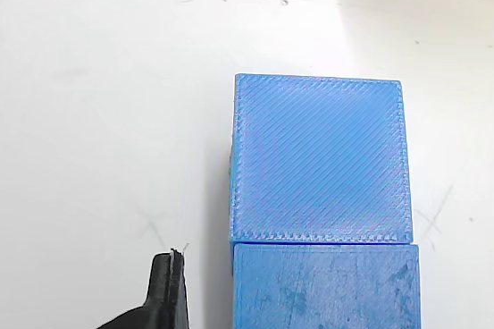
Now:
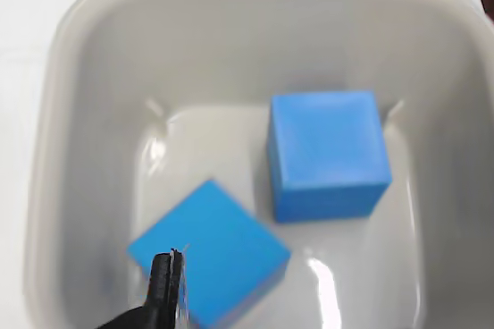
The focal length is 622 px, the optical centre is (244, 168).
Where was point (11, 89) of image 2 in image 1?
out of view
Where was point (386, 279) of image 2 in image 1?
out of view
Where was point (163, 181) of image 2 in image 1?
out of view
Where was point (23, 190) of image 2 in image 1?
out of view
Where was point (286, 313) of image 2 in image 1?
out of view
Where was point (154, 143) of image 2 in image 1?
out of view
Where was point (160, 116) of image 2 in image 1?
out of view
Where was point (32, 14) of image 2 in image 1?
out of view
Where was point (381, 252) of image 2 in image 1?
out of view
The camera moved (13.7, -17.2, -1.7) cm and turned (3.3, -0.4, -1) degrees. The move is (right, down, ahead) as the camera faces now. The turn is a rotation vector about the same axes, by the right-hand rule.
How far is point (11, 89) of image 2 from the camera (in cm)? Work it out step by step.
Match in image 1: out of view, so can't triangulate
Estimated depth ≈ 34.6 cm
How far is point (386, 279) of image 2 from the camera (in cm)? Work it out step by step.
Match in image 1: out of view, so can't triangulate
Estimated depth ≈ 30.8 cm
